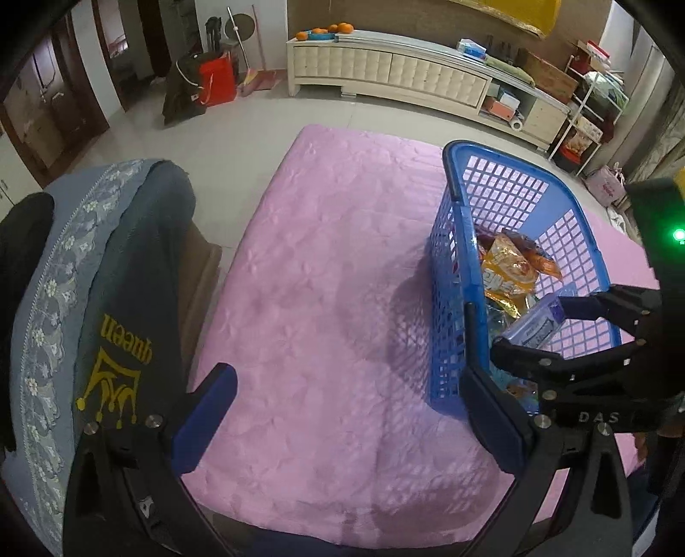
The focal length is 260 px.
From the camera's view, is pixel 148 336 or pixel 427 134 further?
pixel 427 134

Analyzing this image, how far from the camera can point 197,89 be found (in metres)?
1.00

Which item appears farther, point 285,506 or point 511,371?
point 285,506

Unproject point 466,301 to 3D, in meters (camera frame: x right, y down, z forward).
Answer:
(0.073, 0.009, 0.150)

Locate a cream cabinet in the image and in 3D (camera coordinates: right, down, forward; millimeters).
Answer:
(385, 69), at (203, -1149, 1021)

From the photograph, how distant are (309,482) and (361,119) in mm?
1387

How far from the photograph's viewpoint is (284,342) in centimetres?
25.9

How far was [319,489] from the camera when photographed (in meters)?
0.20

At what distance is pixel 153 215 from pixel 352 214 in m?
0.36

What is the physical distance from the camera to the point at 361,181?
356mm

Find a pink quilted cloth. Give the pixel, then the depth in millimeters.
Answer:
(334, 266), 298 millimeters

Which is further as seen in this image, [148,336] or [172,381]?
[172,381]

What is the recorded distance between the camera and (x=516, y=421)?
0.206 feet

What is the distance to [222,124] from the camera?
110.2 cm

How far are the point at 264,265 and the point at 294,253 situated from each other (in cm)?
3.7

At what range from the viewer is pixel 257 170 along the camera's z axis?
953 millimetres

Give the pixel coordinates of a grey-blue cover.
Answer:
(115, 300)

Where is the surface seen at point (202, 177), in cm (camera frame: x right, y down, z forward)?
(-61.8, -47.0, 93.5)

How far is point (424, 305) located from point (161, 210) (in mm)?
469

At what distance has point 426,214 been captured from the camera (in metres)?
0.34
